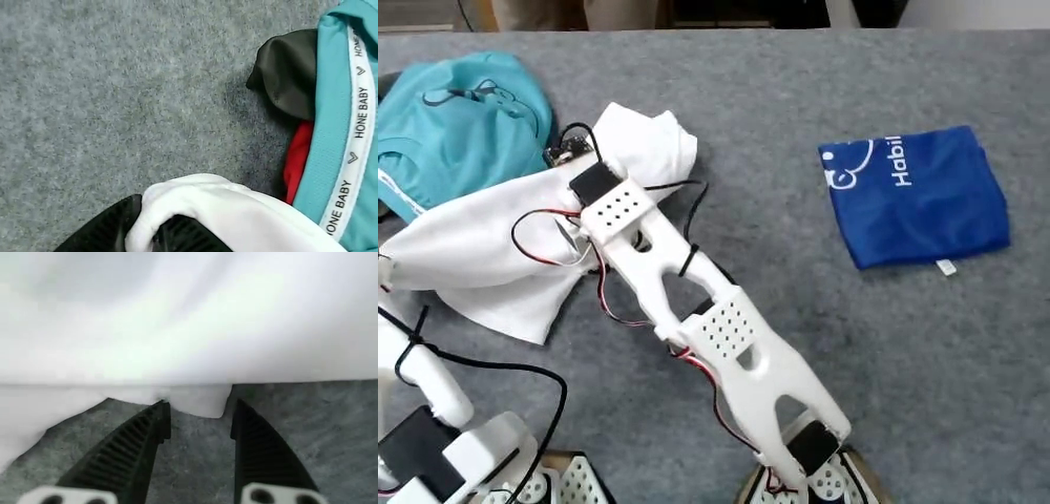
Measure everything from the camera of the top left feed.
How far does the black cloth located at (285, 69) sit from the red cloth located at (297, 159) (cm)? approx 5.0 cm
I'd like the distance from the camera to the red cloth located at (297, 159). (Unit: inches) It's roughly 6.5 in from the lens.
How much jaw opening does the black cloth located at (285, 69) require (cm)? I'd say 3.4 cm.
